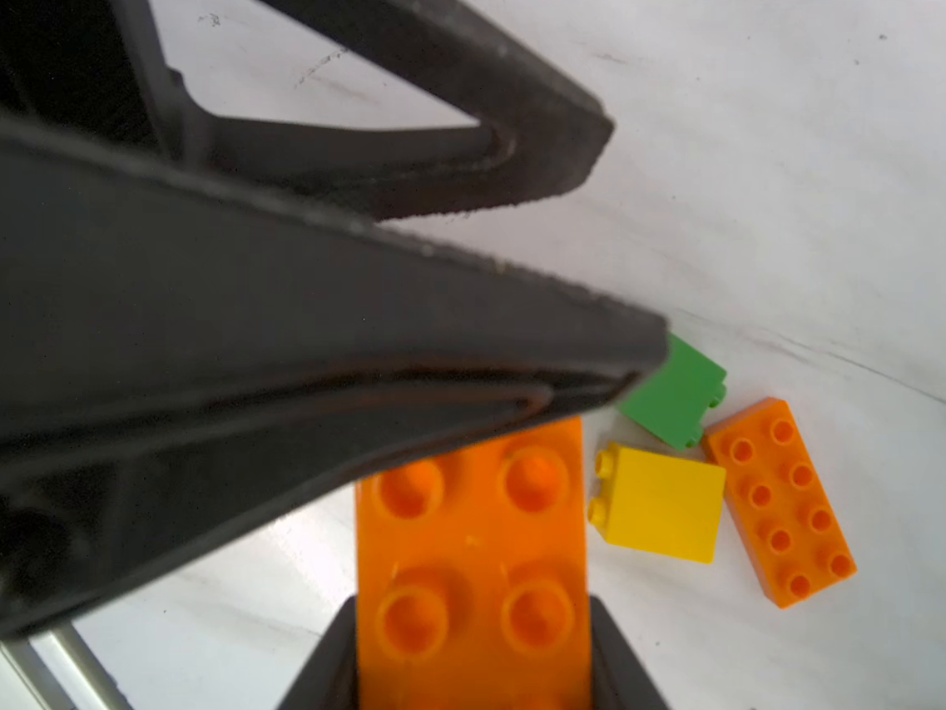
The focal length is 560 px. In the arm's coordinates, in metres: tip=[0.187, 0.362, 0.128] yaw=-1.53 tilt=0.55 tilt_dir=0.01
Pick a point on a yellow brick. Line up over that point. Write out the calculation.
Yellow brick: at (661, 503)
Where the gripper would land: (473, 638)
Offset right in the picture ≈ 0.068 m
Offset up in the picture ≈ 0.000 m
Picture right, in the arm's axes = (cos(yaw), sin(yaw)) = (cos(-1.53), sin(-1.53)) = (0.041, -0.999)
Picture up, in the arm's axes = (-sin(yaw), cos(yaw)) = (0.999, 0.041)
Move = offset right × picture right + offset up × picture up = 0.068 × (0.041, -0.999) + 0.000 × (0.999, 0.041) = (0.003, -0.068) m
New position = tip + move = (0.187, 0.362) + (0.003, -0.068) = (0.190, 0.294) m
Length of the move = √(0.003² + (-0.068)²) = 0.068 m
Lined up already (within 0.02 m)? 0.068 ≥ 0.02, so no
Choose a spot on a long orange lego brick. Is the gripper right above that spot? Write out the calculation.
Long orange lego brick: at (472, 533)
Where the gripper would land: (473, 638)
Offset right in the picture ≈ -0.001 m
Offset up in the picture ≈ 0.021 m
Picture right, in the arm's axes = (cos(yaw), sin(yaw)) = (cos(-1.53), sin(-1.53)) = (0.041, -0.999)
Picture up, in the arm's axes = (-sin(yaw), cos(yaw)) = (0.999, 0.041)
Move = offset right × picture right + offset up × picture up = -0.001 × (0.041, -0.999) + 0.021 × (0.999, 0.041) = (0.021, 0.002) m
New position = tip + move = (0.187, 0.362) + (0.021, 0.002) = (0.208, 0.364) m
Length of the move = √(0.021² + 0.002²) = 0.021 m
Lined up (within 0.02 m)? 0.021 ≥ 0.02, so no
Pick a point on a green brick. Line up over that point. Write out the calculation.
Green brick: at (675, 394)
Where the gripper would land: (473, 638)
Offset right in the picture ≈ 0.072 m
Offset up in the picture ≈ 0.035 m
Picture right, in the arm's axes = (cos(yaw), sin(yaw)) = (cos(-1.53), sin(-1.53)) = (0.041, -0.999)
Picture up, in the arm's axes = (-sin(yaw), cos(yaw)) = (0.999, 0.041)
Move = offset right × picture right + offset up × picture up = 0.072 × (0.041, -0.999) + 0.035 × (0.999, 0.041) = (0.038, -0.070) m
New position = tip + move = (0.187, 0.362) + (0.038, -0.070) = (0.225, 0.292) m
Length of the move = √(0.038² + (-0.070)²) = 0.080 m
Lined up already (within 0.02 m)? 0.080 ≥ 0.02, so no
